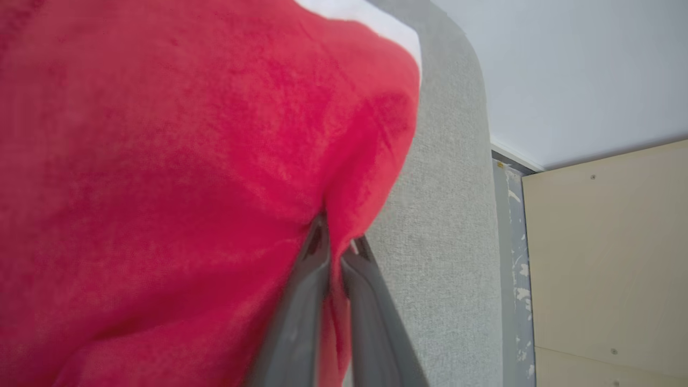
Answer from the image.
Q1. Let me know the depth of pixel (x=457, y=306). (Unit: inches) Answer in a sentence.
A1. Its depth is about 8.6in.

Q2. Could you tell me how far apart pixel (x=440, y=116) and pixel (x=430, y=352) really are? (Unit: inches) Answer in a sentence.
A2. It comes to 8.0in.

Q3. Pixel (x=626, y=42) farther than pixel (x=430, y=352) by? (Unit: inches) Tell me briefly.
A3. 9.3in farther.

Q4. Looking at this photo, is pixel (x=558, y=80) farther from the camera than pixel (x=440, y=116)? (yes/no)
A4. Yes

Q5. Can you measure pixel (x=457, y=306) to pixel (x=468, y=212)? (Unit: inches) Tell me briefly.
A5. Looks like 3.3in.

Q6. Are the camera and pixel (x=468, y=212) less than 20in apart? (yes/no)
A6. Yes

